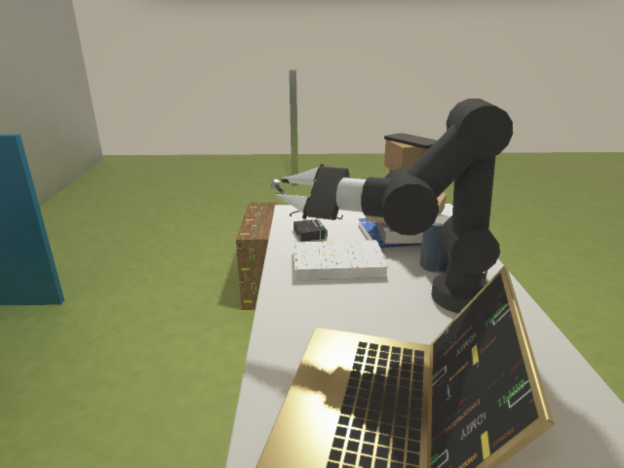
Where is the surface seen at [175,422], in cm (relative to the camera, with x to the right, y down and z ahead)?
(-52.9, 72.8, 171.8)

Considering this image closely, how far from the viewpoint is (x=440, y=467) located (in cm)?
51.8

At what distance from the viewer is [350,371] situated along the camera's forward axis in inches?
27.68

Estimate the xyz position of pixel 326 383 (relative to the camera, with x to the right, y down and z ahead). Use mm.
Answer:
(22, 228, 680)

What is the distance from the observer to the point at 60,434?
1.670m

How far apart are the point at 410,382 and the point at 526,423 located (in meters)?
0.263

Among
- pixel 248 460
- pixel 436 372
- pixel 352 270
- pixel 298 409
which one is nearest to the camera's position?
pixel 248 460

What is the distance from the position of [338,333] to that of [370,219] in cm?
43.6

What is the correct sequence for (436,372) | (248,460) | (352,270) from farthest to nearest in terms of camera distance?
(352,270) → (436,372) → (248,460)

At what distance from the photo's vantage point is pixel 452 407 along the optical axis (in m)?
0.572

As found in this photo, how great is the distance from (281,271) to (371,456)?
1.737 ft

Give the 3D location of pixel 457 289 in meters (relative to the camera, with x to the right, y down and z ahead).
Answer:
(0.287, 0.108, 0.877)

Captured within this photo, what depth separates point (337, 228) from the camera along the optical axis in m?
1.261

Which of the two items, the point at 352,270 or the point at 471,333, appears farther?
the point at 352,270

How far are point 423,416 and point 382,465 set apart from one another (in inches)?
4.07

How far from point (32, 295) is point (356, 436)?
2.457 metres

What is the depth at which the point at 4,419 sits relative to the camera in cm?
173.5

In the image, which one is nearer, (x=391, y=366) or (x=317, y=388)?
(x=317, y=388)

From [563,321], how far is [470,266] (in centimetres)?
184.0

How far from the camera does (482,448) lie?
0.467 metres

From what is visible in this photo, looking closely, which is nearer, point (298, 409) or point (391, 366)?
point (298, 409)

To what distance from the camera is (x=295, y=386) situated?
2.212 feet

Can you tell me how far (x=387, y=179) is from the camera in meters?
0.755
